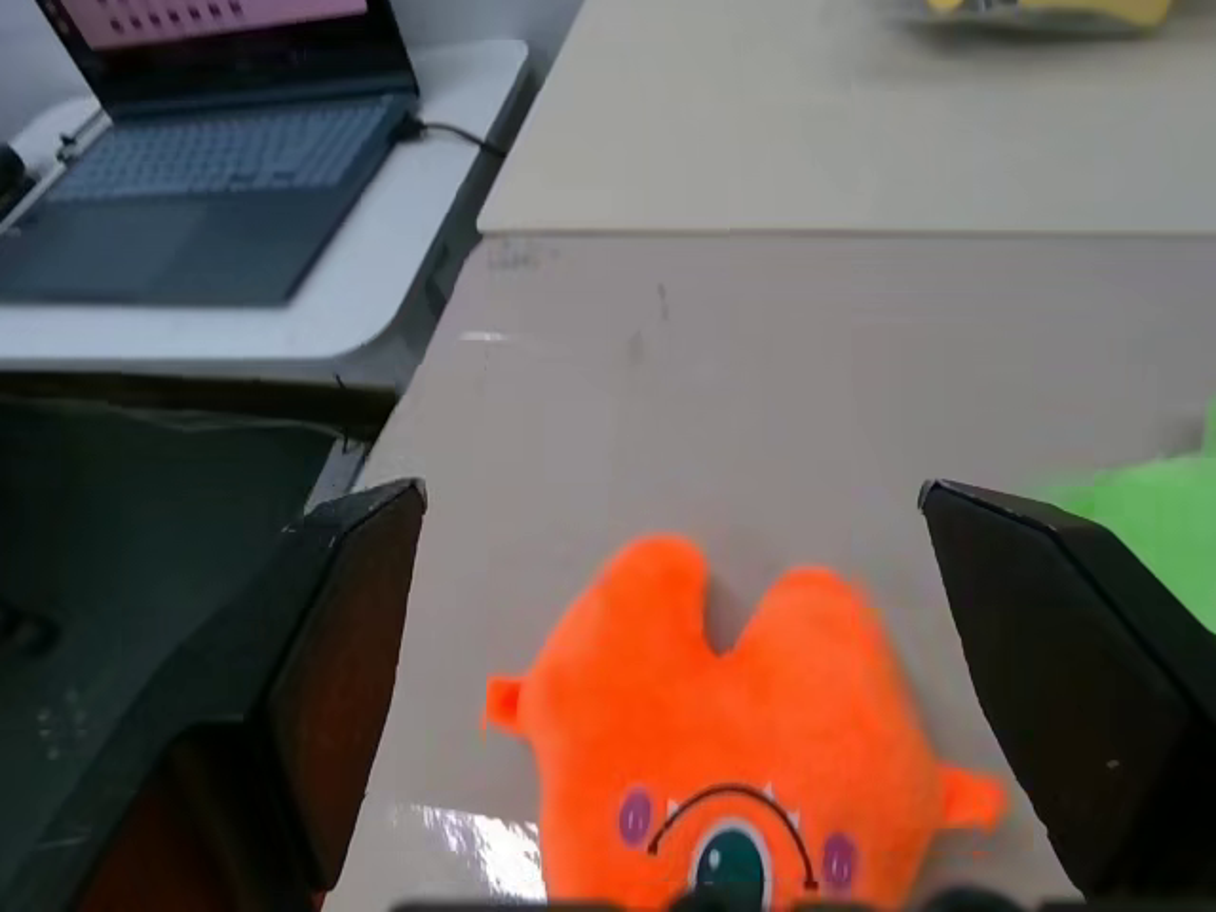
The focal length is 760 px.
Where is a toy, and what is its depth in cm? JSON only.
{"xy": [766, 770], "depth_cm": 16.5}
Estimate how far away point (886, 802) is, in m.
0.159
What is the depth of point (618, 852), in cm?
16.3
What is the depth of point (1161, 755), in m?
0.061
